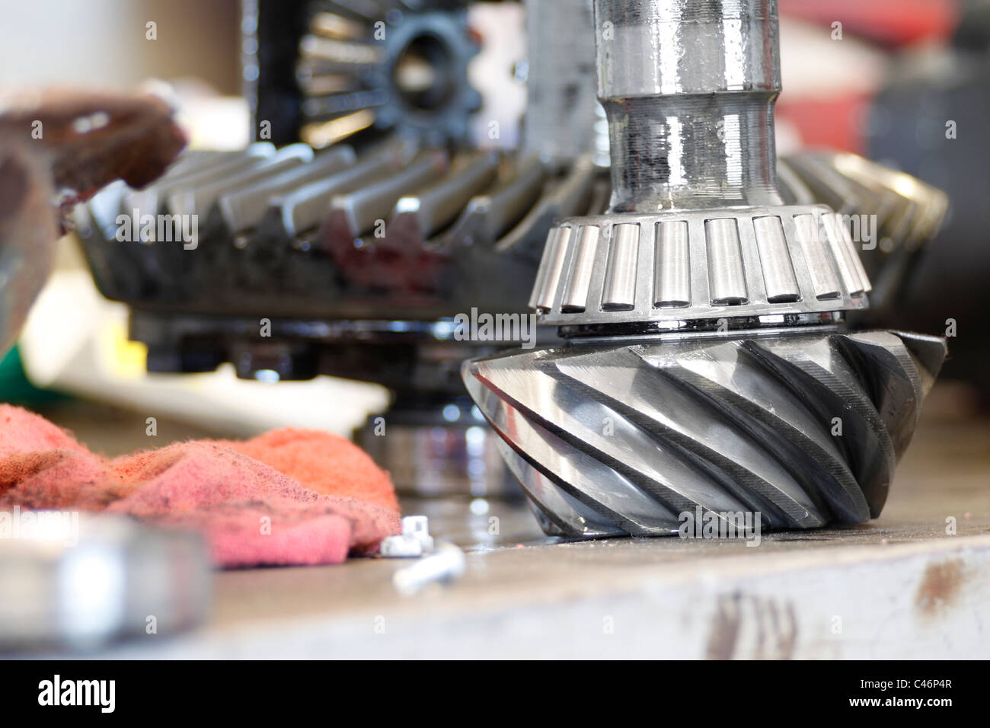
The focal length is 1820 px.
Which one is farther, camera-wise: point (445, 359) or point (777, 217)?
point (445, 359)

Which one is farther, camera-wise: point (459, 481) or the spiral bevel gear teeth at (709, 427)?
point (459, 481)

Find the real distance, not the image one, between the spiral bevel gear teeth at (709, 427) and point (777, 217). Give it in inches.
1.4

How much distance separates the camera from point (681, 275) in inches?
11.8

